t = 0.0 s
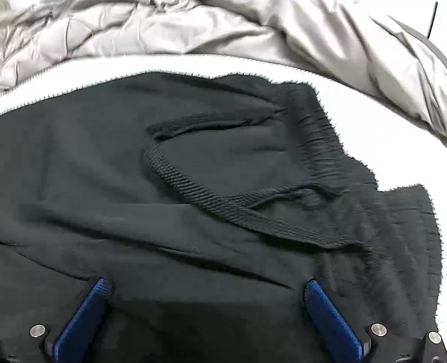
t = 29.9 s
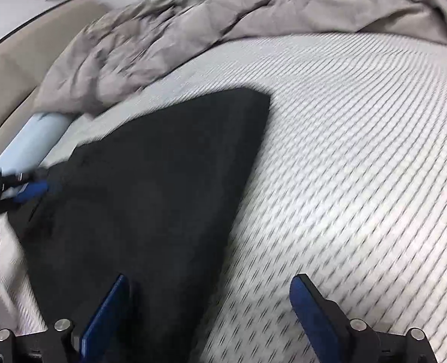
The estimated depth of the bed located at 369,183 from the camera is 142 millimeters.
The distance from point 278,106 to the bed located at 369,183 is 131 millimeters.
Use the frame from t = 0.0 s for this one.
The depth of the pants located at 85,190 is 140 millimeters.
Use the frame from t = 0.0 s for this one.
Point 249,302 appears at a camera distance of 108 millimeters.
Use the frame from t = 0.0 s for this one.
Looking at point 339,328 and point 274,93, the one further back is point 274,93.
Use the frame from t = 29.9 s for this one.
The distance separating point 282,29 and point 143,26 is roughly 479 millimeters.
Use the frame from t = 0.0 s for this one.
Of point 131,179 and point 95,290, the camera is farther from point 131,179.
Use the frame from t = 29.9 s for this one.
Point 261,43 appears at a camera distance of 399 millimeters.
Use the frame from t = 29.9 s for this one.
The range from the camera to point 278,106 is 237 millimeters.
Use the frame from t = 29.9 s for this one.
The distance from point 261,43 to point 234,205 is 387 millimeters.
